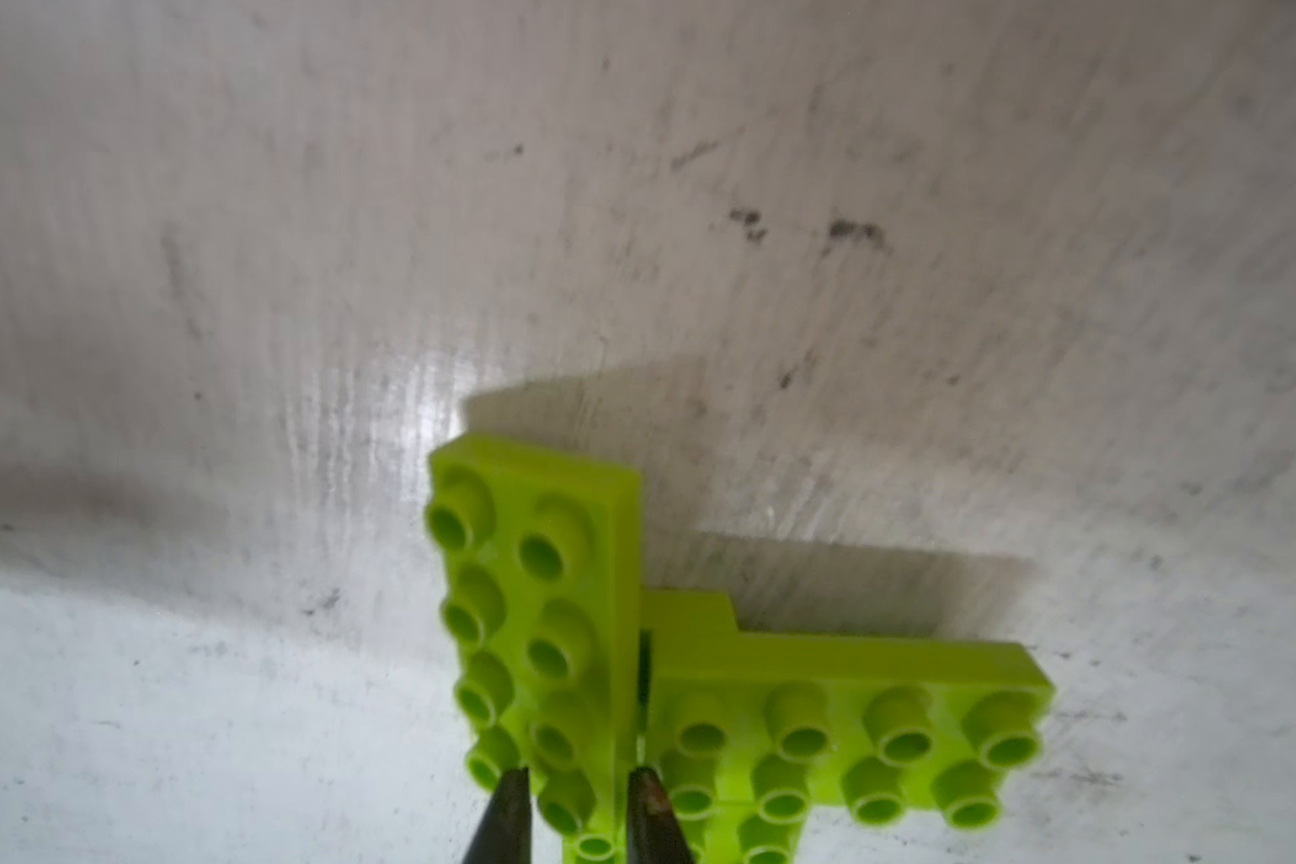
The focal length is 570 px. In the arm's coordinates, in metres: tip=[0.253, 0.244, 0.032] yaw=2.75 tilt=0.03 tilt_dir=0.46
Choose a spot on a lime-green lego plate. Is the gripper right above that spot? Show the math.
Lime-green lego plate: pixel (870, 725)
Where the gripper would land: (581, 802)
Offset right in the picture ≈ 0.046 m
Offset up in the picture ≈ 0.015 m
Picture right, in the arm's axes = (cos(yaw), sin(yaw)) = (cos(2.75), sin(2.75)) = (-0.924, 0.382)
Picture up, in the arm's axes = (-sin(yaw), cos(yaw)) = (-0.382, -0.924)
Move = offset right × picture right + offset up × picture up = 0.046 × (-0.924, 0.382) + 0.015 × (-0.382, -0.924) = (-0.048, 0.004) m
New position = tip + move = (0.253, 0.244) + (-0.048, 0.004) = (0.205, 0.248) m
Distance to move = √((-0.048)² + 0.004²) = 0.048 m
Lined up (within 0.02 m)? 0.048 ≥ 0.02, so no
